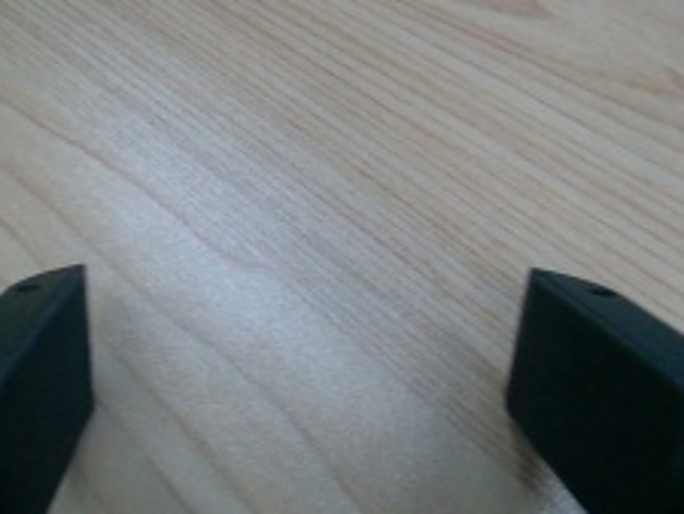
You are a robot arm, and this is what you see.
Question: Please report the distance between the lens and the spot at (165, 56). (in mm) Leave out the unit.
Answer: 140

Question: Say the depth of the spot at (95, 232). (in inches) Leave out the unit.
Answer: 4.5

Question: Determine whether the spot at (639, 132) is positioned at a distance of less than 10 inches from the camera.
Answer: yes

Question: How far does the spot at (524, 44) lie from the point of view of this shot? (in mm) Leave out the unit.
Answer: 154

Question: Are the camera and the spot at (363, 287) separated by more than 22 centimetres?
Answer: no

